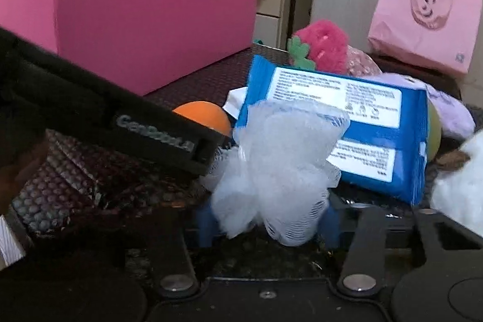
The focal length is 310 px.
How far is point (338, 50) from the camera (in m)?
0.262
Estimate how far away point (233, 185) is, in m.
0.110
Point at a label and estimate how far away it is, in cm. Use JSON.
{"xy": [367, 102], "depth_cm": 20.3}
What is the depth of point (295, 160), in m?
0.112
